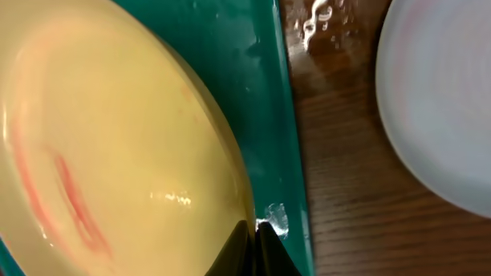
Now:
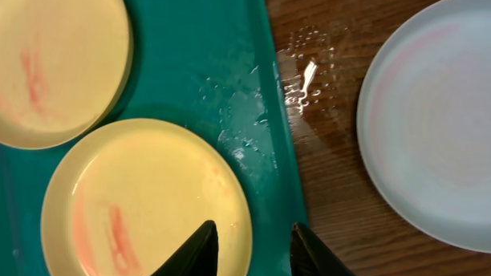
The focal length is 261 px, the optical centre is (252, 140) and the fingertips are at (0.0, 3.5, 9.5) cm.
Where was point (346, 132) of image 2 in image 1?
[361, 69]
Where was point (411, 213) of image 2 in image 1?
[429, 173]
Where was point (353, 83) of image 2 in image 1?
[378, 0]
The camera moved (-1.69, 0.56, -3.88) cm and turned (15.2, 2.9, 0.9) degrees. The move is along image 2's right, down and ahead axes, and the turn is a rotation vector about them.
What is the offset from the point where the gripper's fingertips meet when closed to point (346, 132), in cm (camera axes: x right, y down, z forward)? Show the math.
Same point in image 1: (361, 69)
Lens distortion: small
Without the rotation = (361, 69) rotated by (-15.2, -2.9, -0.9) degrees = (342, 139)
Shift in y = 139 - 132 = 7 px, too small to triangulate
Estimated depth ≈ 21.1 cm
Right of the camera = (x - centre x) × depth / focal length = (346 - 252) × 21.1 / 261 = 7.6 cm
Down from the camera = (y - centre y) × depth / focal length = (132 - 140) × 21.1 / 261 = -0.6 cm
Offset = (right, down, depth) - fingertips = (7.6, -0.6, 21.1) - (0.0, 3.5, 9.5) = (7.6, -4.1, 11.6) cm
Is that point where the fingertips would close? no
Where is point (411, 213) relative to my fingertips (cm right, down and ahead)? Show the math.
Same point in image 1: (429, 173)
Lens distortion: small
Without the rotation = (429, 173) rotated by (-15.2, -2.9, -0.9) degrees = (423, 242)
Shift in y = 242 - 213 = 29 px
Pixels from centre = 242 - 140 = 102 px
Depth = (focal length × move down - pixels from centre × move ahead) / shift = (261 × 0.56 - 102 × (-3.88)) / 29 = (146.16 - (-395.76)) / 29 = 541.92 / 29 = 18.7 cm
Right of the camera = (x - centre x) × depth / focal length = (411 - 252) × 18.7 / 261 = 11.4 cm
Down from the camera = (y - centre y) × depth / focal length = (213 - 140) × 18.7 / 261 = 5.2 cm
Offset = (right, down, depth) - fingertips = (11.4, 5.2, 18.7) - (0.0, 3.5, 9.5) = (11.4, 1.7, 9.2) cm
Is that point where the fingertips would close? no
